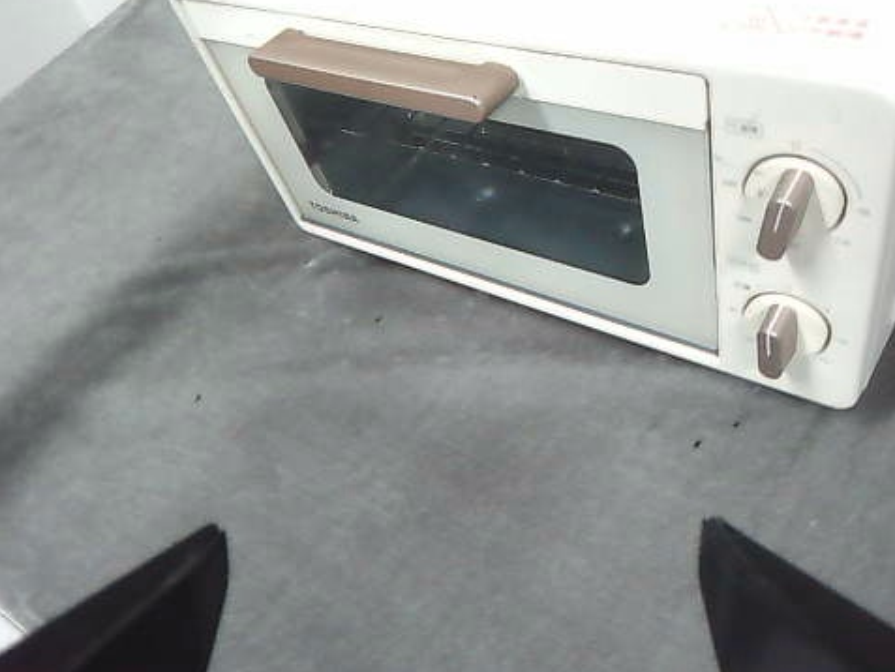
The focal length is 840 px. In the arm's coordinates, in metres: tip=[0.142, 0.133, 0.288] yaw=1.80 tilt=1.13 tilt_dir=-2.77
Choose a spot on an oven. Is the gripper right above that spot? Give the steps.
Oven: pixel (597, 68)
Spot straight below the gripper: below the picture
Gap right in the picture ≈ 0.032 m
Gap up in the picture ≈ 0.229 m
Picture right, in the arm's axes = (cos(yaw), sin(yaw)) = (cos(1.80), sin(1.80)) = (-0.227, 0.974)
Picture up, in the arm's axes = (-sin(yaw), cos(yaw)) = (-0.974, -0.227)
Move = gap right * picture right + gap up * picture up = 0.032 * (-0.227, 0.974) + 0.229 * (-0.974, -0.227) = (-0.230, -0.021) m
Target = tip + move = (0.142, 0.133) + (-0.230, -0.021) = (-0.088, 0.112) m
Distance to move = sqrt((-0.230)^2 + (-0.021)^2) = 0.231 m
Lined up (within 0.02 m)? 0.231 >= 0.02, so no
